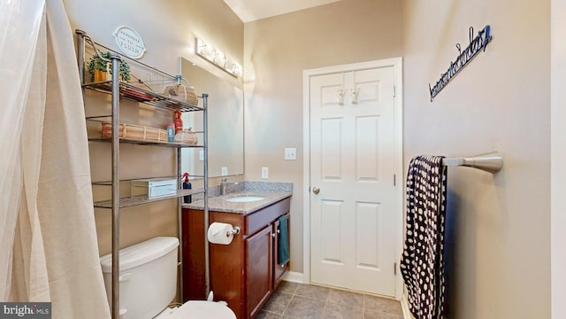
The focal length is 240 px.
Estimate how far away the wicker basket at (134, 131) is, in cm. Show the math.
Edge pixels: (101, 129), (167, 134)
Physical size ≈ 34.0 cm
Size in pixels = √((167 - 101)² + (134 - 129)²) = 66 px
Depth = focal length · physical size / size in pixels = 240 · 34.0 / 66 = 123.6 cm
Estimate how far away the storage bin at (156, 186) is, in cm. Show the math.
Edge pixels: (130, 189), (177, 187)
Physical size ≈ 25.8 cm
Size in pixels = √((177 - 130)² + (189 - 187)²) = 47 px
Depth = focal length · physical size / size in pixels = 240 · 25.8 / 47 = 131.7 cm
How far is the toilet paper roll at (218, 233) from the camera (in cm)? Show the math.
Edge pixels: (207, 233), (233, 233)
Physical size ≈ 16.6 cm
Size in pixels = 233 - 207 = 26 px
Depth = focal length · physical size / size in pixels = 240 · 16.6 / 26 = 153.2 cm
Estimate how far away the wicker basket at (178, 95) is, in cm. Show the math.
Edge pixels: (165, 88), (198, 99)
Physical size ≈ 21.6 cm
Size in pixels = √((198 - 165)² + (99 - 88)²) = 35 px
Depth = focal length · physical size / size in pixels = 240 · 21.6 / 35 = 148.1 cm
